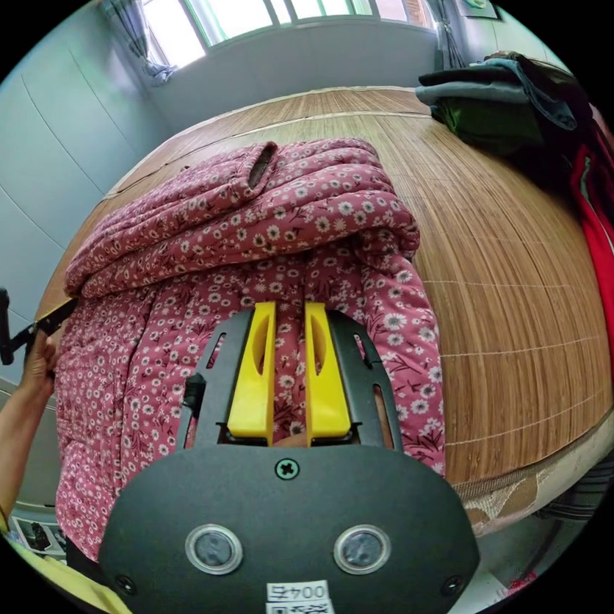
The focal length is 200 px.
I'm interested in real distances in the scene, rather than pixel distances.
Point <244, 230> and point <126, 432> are 223 millimetres apart.
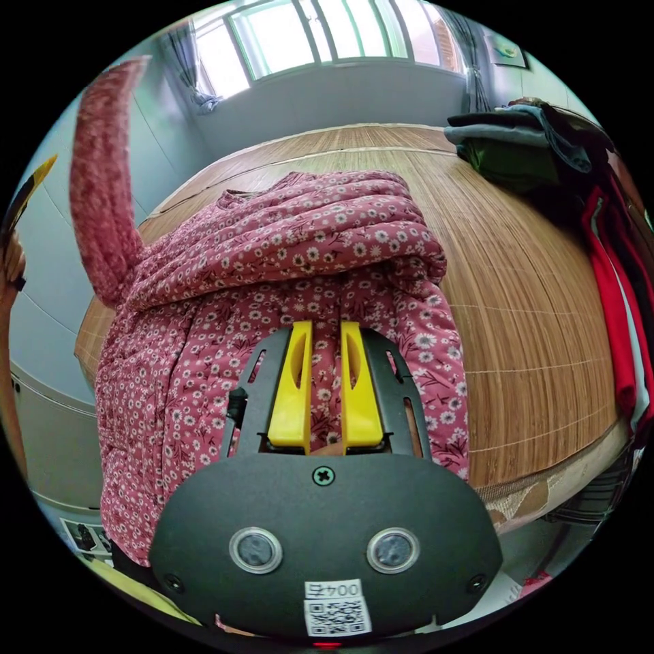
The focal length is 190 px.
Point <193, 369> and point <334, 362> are 142 millimetres apart.
